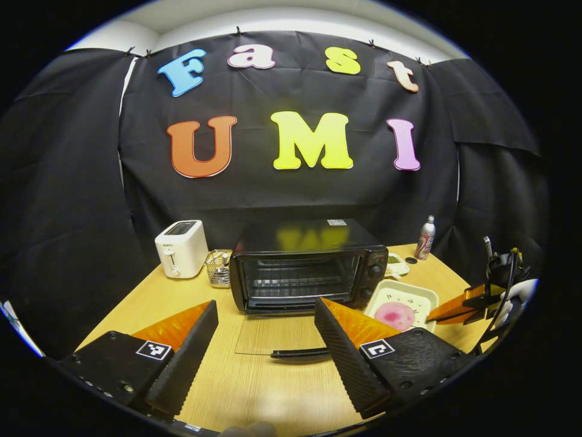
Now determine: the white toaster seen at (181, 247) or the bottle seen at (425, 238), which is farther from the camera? bottle
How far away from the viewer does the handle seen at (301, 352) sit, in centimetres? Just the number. 28
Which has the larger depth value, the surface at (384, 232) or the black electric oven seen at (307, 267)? surface at (384, 232)
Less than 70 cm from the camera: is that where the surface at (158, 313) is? Yes.
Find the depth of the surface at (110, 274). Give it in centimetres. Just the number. 52
